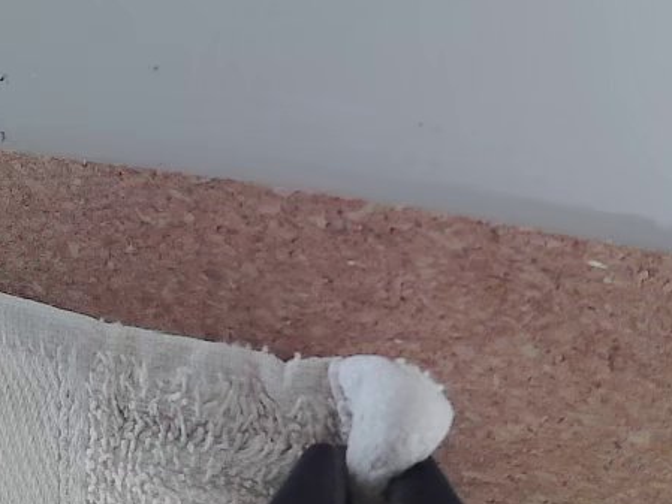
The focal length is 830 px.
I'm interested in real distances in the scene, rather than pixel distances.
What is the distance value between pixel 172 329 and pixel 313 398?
2.4cm

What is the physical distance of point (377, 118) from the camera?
11.4cm

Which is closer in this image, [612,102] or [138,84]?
[612,102]

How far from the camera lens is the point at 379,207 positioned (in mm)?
108

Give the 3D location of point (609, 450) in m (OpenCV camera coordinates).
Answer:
(0.035, 0.025, 0.098)

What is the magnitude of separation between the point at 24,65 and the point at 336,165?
0.204ft

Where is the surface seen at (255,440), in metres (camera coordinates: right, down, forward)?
(-0.011, 0.025, 0.109)

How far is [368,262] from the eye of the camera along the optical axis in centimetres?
10.8

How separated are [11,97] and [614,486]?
11.5 centimetres

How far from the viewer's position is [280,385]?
0.108 metres

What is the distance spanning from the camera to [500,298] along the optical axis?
10.3 centimetres

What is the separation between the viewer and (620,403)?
9.8cm

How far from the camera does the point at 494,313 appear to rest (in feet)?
0.339

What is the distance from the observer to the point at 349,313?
0.108 m

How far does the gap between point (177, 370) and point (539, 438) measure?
1.96 inches

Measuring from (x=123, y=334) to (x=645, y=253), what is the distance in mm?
72

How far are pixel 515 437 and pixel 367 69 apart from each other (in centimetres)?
5.4

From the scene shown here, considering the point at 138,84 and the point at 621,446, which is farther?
the point at 138,84

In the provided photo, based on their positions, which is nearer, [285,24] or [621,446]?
[621,446]

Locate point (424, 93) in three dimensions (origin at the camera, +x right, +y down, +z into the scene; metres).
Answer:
(0.012, -0.022, 0.112)

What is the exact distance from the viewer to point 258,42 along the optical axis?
0.392 ft
